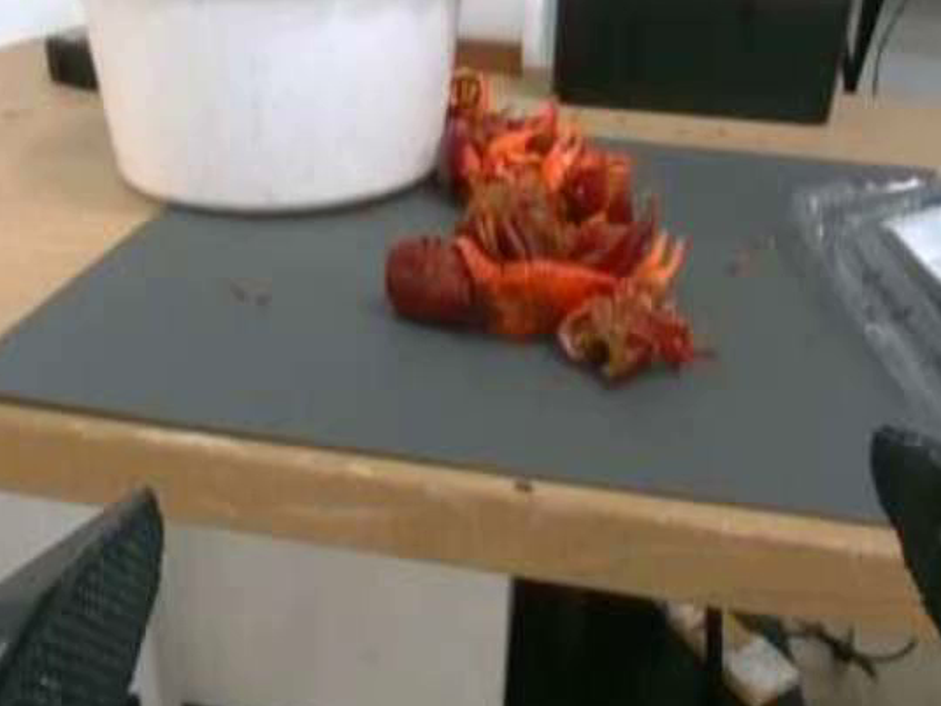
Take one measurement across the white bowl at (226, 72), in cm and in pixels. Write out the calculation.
True size ≈ 18.2 cm
Edges: (97, 72), (450, 72)
Apparent size = 450 - 97 = 353 px
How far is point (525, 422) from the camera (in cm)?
28.4
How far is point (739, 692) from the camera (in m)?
1.21
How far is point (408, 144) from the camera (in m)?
0.46
